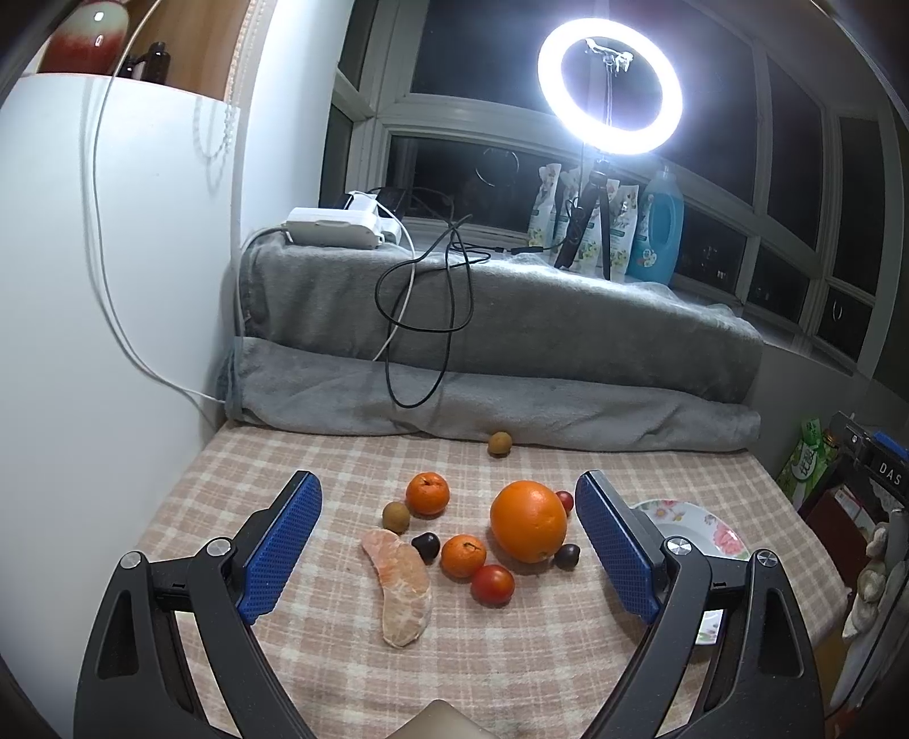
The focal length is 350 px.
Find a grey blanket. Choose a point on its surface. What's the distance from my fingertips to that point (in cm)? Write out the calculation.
Where the fingertips would meet: pixel (447, 469), depth ≈ 13.1 cm
Grey blanket: pixel (560, 360), depth ≈ 43.9 cm
Forward = object depth - fingertip depth = 43.9 - 13.1 = 30.8 cm
Right of the fingertips ≈ 14.6 cm
Down from the fingertips ≈ -5.7 cm
Total distance = √(forward² + right² + down²) = √(30.8² + 14.6² + (-5.7)²) = 34.6 cm
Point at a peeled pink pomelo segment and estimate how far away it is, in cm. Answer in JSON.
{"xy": [399, 565], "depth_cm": 23.8}
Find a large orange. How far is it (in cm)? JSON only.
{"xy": [528, 519], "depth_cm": 25.5}
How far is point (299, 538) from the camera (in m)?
0.090
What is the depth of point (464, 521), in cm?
31.2
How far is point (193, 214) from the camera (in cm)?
26.7
